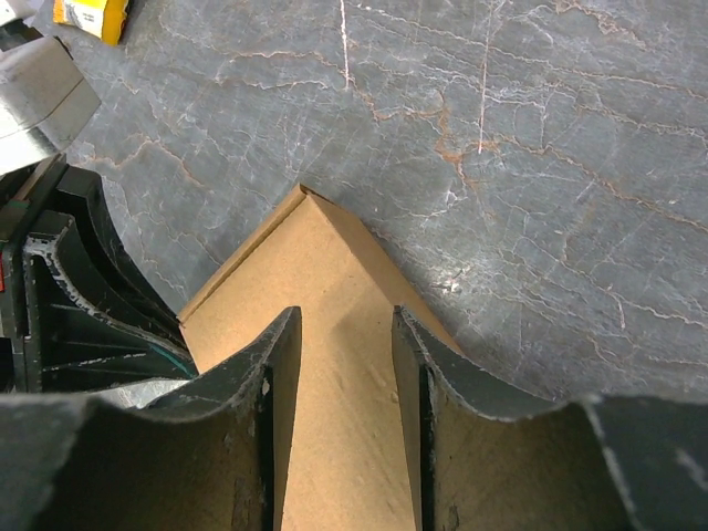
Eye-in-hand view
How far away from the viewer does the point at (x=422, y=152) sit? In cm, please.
about 21.7 cm
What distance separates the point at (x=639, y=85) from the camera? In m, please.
about 0.176 m
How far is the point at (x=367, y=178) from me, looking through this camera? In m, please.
about 0.229 m
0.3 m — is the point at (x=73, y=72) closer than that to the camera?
yes
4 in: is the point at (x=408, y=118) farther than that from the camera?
yes
